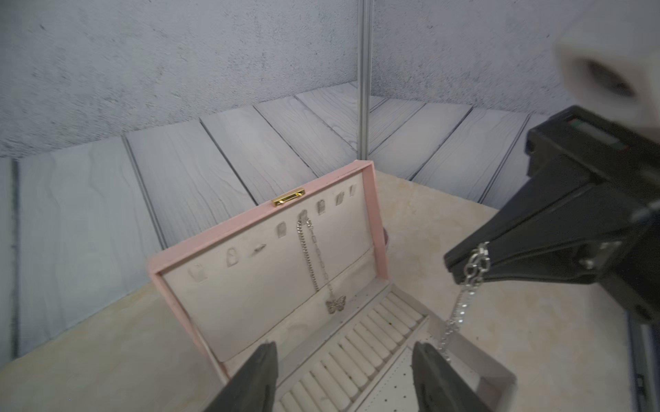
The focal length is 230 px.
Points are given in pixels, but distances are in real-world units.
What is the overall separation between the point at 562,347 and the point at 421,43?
0.666 m

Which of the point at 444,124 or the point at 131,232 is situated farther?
the point at 444,124

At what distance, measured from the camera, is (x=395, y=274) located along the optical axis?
440 mm

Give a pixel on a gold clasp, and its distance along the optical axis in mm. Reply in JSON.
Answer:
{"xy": [289, 197], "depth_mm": 218}

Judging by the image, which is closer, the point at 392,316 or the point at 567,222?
the point at 567,222

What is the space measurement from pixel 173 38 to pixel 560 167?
549mm

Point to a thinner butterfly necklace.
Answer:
(336, 305)

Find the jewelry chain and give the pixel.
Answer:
[461,310]

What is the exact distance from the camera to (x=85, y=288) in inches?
14.80

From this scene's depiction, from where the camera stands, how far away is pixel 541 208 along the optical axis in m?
0.113

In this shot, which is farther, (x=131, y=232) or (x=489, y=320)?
(x=131, y=232)

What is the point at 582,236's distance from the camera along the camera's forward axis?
10.1 centimetres

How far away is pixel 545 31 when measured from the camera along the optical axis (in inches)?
18.07

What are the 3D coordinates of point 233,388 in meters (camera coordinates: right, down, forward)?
(-0.030, 0.047, 0.067)

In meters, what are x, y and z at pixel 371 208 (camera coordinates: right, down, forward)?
(0.045, -0.009, 0.298)

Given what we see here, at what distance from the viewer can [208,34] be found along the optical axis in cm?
43.1

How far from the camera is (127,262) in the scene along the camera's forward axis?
1.351 feet

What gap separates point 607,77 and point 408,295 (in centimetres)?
28.1

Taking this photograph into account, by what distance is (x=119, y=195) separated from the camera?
393 mm

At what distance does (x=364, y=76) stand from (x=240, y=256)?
68.9 cm
